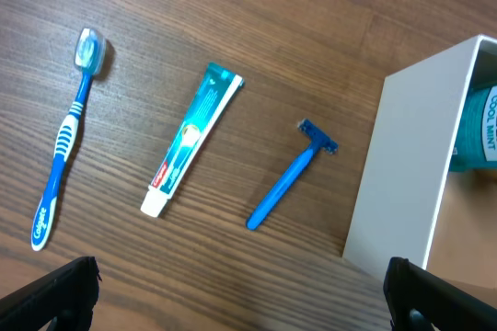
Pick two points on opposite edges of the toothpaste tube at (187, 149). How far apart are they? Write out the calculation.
True span ≈ 14.1 cm
Opposite edges: (154, 216), (227, 70)
Span in pixels = √((227 − 154)² + (216 − 70)²) = 163 px
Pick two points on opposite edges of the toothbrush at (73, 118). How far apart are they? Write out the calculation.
True span ≈ 18.3 cm
Opposite edges: (41, 248), (95, 30)
Span in pixels = √((95 − 41)² + (248 − 30)²) = 225 px
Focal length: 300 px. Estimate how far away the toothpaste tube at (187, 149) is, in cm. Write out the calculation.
Distance from the camera = focal length × true span / span in pixels = 300 × 14.1 / 163 = 26.0 cm
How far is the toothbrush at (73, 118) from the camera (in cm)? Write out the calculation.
Distance from the camera = focal length × true span / span in pixels = 300 × 18.3 / 225 = 24.4 cm
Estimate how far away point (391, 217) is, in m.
0.23
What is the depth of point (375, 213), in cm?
25.3
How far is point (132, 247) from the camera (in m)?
0.26
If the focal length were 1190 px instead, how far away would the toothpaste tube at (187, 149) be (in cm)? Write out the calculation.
Distance from the camera = focal length × true span / span in pixels = 1190 × 14.1 / 163 = 102.9 cm
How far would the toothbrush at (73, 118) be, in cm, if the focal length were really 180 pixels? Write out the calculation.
Distance from the camera = focal length × true span / span in pixels = 180 × 18.3 / 225 = 14.6 cm
